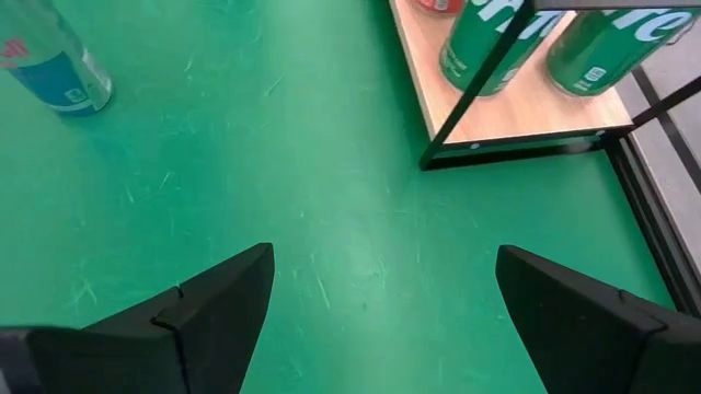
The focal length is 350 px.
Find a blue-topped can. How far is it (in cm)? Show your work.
Position in the image: (47, 59)
Opposite edges: (18, 79), (75, 35)
Size in pixels = √((75 − 18)² + (79 − 35)²) = 72 px
Physical size ≈ 5.1 cm
Distance = focal length × physical size / size in pixels = 350 × 5.1 / 72 = 24.8 cm
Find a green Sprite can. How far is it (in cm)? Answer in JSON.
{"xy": [611, 37], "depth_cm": 27.5}
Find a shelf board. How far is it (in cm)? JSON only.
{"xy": [539, 111], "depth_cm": 31.9}
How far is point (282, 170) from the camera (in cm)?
31.2
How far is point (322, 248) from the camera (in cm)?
29.2
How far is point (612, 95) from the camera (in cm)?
33.9
